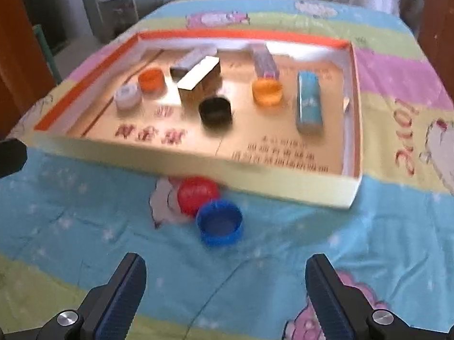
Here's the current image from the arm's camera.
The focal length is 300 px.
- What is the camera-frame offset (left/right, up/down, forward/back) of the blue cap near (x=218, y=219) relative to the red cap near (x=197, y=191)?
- Right 0.6 in / down 0.7 in / back 0.3 in.
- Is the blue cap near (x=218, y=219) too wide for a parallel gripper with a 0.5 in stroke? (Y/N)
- Y.
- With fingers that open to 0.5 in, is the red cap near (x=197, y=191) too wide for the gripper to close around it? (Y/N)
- Y.
